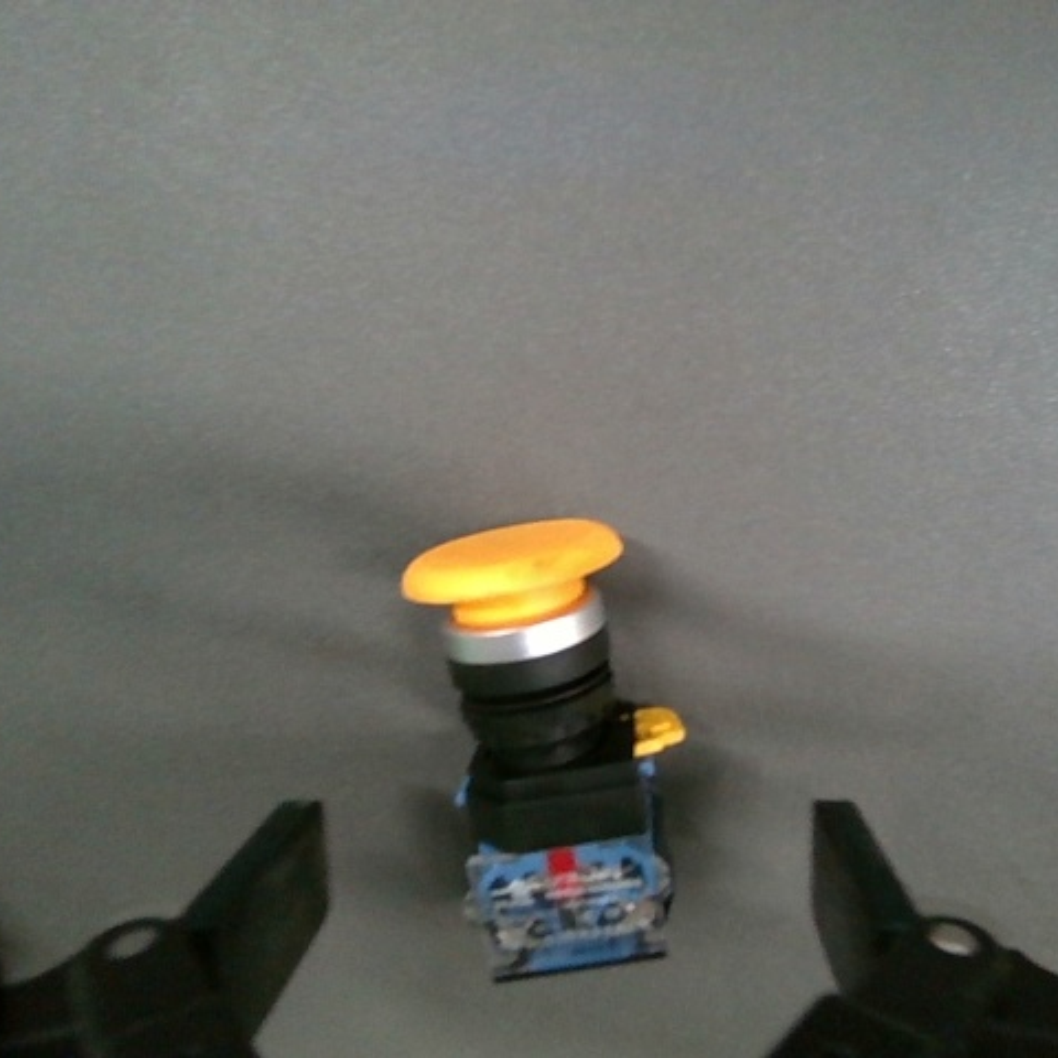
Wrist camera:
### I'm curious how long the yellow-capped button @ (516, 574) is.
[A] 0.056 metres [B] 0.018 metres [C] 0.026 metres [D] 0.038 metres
D

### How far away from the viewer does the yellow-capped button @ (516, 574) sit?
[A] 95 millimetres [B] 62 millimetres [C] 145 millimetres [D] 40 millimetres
C

